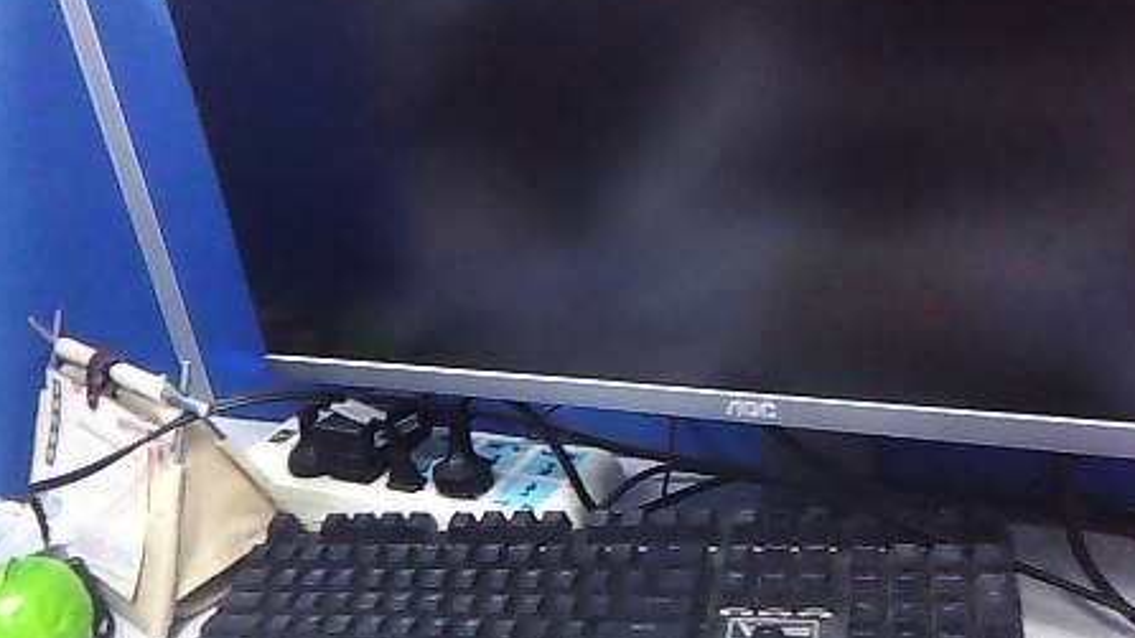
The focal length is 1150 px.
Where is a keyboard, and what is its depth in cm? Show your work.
Location: (813, 626)
Endpoints: (226, 599), (1022, 634)
Apparent size = sqrt((1022 - 226)**2 + (634 - 599)**2) = 797 px
Actual size ~ 42.2 cm
Distance from the camera = focal length * actual size / apparent size = 1150 * 42.2 / 797 = 60.9 cm
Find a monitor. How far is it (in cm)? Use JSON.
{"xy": [795, 92], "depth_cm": 46.6}
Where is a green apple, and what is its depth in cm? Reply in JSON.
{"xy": [13, 631], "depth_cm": 63.6}
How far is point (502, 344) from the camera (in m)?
0.610
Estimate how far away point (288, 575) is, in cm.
68.2
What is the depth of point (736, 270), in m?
0.521
